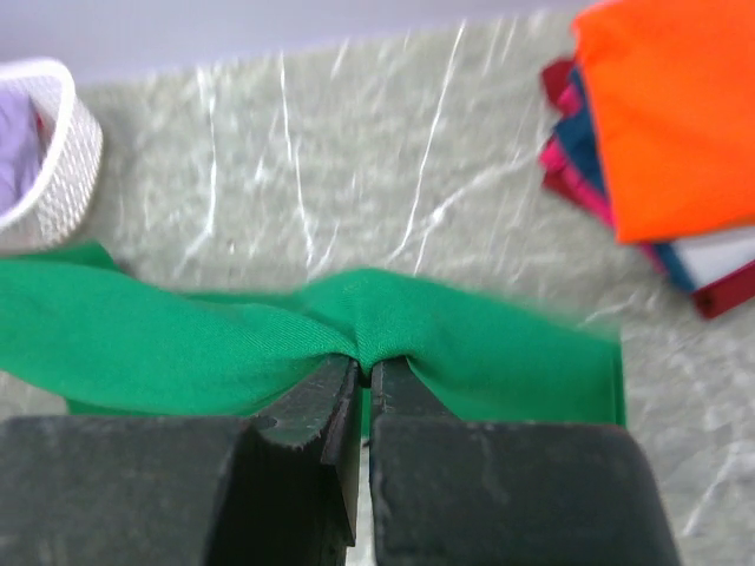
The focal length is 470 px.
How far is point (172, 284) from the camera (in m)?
0.517
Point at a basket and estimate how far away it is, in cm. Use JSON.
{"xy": [51, 211], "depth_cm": 51.8}
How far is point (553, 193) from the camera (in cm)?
46.7
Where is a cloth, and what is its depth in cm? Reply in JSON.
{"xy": [669, 83], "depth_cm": 34.2}
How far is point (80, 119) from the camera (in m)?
0.552
